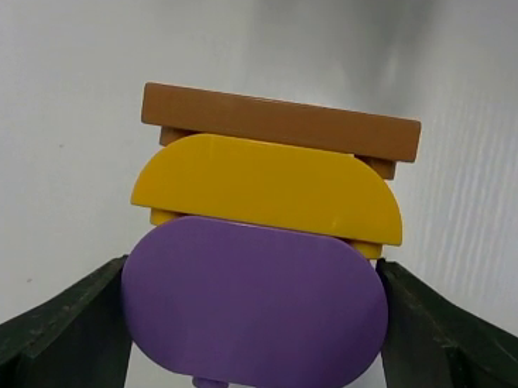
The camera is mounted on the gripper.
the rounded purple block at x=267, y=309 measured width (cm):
3.6
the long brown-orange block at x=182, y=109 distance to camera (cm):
12.5
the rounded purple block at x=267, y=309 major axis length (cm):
6.0
